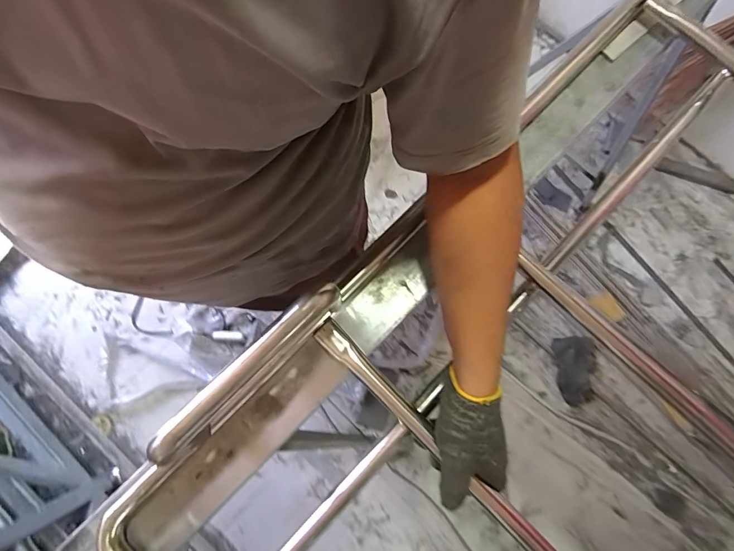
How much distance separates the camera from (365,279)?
0.49 metres

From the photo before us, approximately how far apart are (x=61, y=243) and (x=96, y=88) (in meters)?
0.17

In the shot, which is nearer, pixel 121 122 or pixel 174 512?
pixel 121 122

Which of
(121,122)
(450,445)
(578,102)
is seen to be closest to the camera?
(121,122)

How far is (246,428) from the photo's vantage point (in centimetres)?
45.8

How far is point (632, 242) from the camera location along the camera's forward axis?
1.54 metres

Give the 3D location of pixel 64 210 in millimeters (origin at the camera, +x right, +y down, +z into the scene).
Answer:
(-224, -48, 285)

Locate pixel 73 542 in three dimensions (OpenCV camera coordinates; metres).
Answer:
(-0.326, 0.298, 0.429)

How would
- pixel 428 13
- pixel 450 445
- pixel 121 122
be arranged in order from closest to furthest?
1. pixel 428 13
2. pixel 121 122
3. pixel 450 445

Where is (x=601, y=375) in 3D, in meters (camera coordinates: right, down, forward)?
(0.851, 0.363, 1.398)

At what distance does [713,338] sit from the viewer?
140.5 centimetres

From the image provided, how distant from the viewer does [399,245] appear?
49.1 centimetres

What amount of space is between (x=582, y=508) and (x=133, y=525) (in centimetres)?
141.1

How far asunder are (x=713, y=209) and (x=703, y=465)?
3.146ft

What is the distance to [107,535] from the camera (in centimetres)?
41.5

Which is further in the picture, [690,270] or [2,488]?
[690,270]

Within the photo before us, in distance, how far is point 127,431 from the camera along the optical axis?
1.33m

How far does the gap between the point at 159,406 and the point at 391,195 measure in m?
1.14

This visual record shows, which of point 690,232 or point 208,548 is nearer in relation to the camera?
point 208,548

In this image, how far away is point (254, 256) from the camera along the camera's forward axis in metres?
0.39

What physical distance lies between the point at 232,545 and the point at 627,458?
1372 millimetres

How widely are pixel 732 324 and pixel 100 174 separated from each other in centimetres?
192.4

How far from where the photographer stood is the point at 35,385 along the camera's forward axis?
4.433 feet
